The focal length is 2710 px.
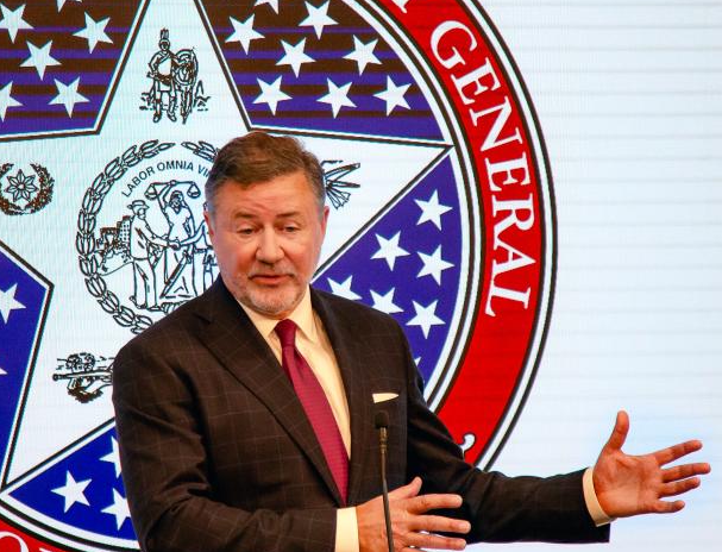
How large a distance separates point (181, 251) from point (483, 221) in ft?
2.75

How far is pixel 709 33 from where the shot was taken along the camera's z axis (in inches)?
303

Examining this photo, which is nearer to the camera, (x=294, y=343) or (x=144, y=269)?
(x=294, y=343)

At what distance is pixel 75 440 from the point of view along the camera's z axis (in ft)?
23.1

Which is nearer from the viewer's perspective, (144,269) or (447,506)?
(447,506)

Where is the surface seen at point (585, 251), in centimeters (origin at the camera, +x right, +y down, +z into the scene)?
(62, -7, 747)

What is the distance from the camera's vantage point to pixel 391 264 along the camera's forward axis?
7.37 meters

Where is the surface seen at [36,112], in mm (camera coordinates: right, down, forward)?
(-855, -431, 7114)

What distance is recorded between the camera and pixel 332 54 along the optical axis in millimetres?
7394

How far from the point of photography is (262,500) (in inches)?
186

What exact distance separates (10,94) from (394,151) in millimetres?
1058

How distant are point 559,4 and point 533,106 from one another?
0.99ft

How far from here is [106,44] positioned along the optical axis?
719 centimetres

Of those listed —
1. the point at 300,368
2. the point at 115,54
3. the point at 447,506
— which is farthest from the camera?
the point at 115,54

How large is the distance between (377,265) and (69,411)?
0.94 m

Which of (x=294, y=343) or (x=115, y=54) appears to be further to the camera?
(x=115, y=54)

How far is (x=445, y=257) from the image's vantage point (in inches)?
292

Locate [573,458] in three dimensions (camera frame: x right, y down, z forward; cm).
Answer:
(58, 50, 739)

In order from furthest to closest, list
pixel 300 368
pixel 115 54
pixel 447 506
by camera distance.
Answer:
pixel 115 54 > pixel 300 368 > pixel 447 506

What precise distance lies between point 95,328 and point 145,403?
7.93 ft

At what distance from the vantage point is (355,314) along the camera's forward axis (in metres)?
5.36

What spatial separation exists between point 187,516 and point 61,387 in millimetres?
2809

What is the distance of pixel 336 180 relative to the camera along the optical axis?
24.0 feet
